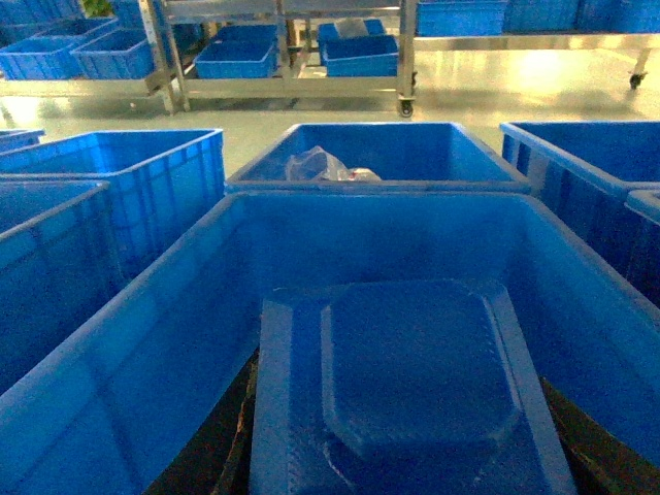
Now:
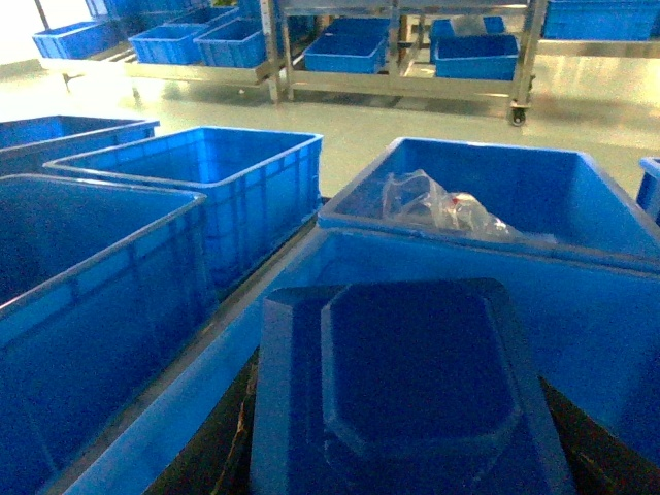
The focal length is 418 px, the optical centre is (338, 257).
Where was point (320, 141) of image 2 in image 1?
[220, 135]
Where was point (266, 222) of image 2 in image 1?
[176, 212]
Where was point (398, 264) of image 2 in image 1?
[303, 217]
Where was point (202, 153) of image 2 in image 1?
[98, 158]
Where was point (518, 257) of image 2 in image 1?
[402, 195]
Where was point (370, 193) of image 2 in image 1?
[274, 173]
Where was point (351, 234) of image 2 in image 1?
[256, 195]
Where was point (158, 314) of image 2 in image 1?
[73, 298]
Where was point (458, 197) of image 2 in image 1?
[356, 171]
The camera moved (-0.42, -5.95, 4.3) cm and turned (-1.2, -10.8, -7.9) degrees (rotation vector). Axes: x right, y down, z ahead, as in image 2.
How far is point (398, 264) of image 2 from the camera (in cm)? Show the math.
In image 1: (303, 217)
Lens distortion: small
With the camera's turn undone = (303, 217) rotated by (1.2, 10.8, 7.9) degrees = (388, 209)
Shift in y = 209 - 264 = -55 px
Pixels from centre = 209 - 257 = -48 px
Depth = (focal length × move down - pixels from centre × move ahead) / shift = (418 × (-5.95) - (-48) × 4.3) / (-55) = (-2487.1 - (-206.4)) / (-55) = -2280.7 / (-55) = 41.5 cm
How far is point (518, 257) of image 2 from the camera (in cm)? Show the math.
In image 1: (402, 195)
Lens distortion: small
With the camera's turn undone = (402, 195) rotated by (1.2, 10.8, 7.9) degrees = (495, 198)
Shift in y = 198 - 257 = -59 px
Pixels from centre = 198 - 257 = -59 px
Depth = (focal length × move down - pixels from centre × move ahead) / shift = (418 × (-5.95) - (-59) × 4.3) / (-59) = (-2487.1 - (-253.7)) / (-59) = -2233.4 / (-59) = 37.9 cm
